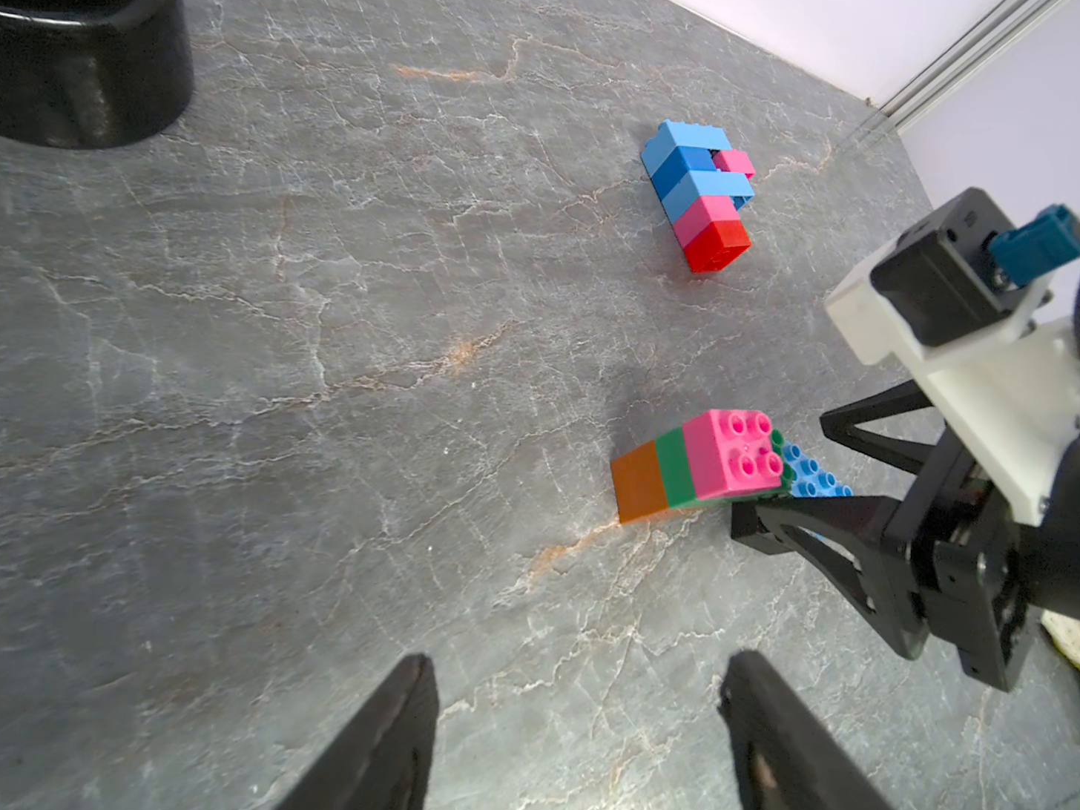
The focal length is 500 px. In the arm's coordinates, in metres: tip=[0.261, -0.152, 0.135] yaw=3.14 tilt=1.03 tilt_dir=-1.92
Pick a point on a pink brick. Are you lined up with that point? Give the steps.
Pink brick: at (737, 464)
Going straight down, the gripper lands at: (413, 675)
Error right in the picture: about 0.098 m
Error up in the picture: about 0.070 m
Picture right, in the arm's axes = (cos(yaw), sin(yaw)) = (cos(3.14), sin(3.14)) = (-1.000, 0.002)
Picture up, in the arm's axes = (-sin(yaw), cos(yaw)) = (-0.002, -1.000)
Move = error right * picture right + error up * picture up = 0.098 * (-1.000, 0.002) + 0.070 * (-0.002, -1.000) = (-0.098, -0.070) m
Goal = tip + move = (0.261, -0.152) + (-0.098, -0.070) = (0.163, -0.222) m
Length of the move = sqrt((-0.098)^2 + (-0.070)^2) = 0.120 m
Lined up (within 0.02 m)? 0.120 >= 0.02, so no
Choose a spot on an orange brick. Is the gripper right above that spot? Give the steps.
Orange brick: at (633, 470)
Going straight down, the gripper lands at: (413, 675)
Error right in the picture: about 0.092 m
Error up in the picture: about 0.084 m
Picture right, in the arm's axes = (cos(yaw), sin(yaw)) = (cos(3.14), sin(3.14)) = (-1.000, 0.002)
Picture up, in the arm's axes = (-sin(yaw), cos(yaw)) = (-0.002, -1.000)
Move = error right * picture right + error up * picture up = 0.092 * (-1.000, 0.002) + 0.084 * (-0.002, -1.000) = (-0.092, -0.084) m
Goal = tip + move = (0.261, -0.152) + (-0.092, -0.084) = (0.169, -0.236) m
Length of the move = sqrt((-0.092)^2 + (-0.084)^2) = 0.125 m
Lined up (within 0.02 m)? 0.125 >= 0.02, so no
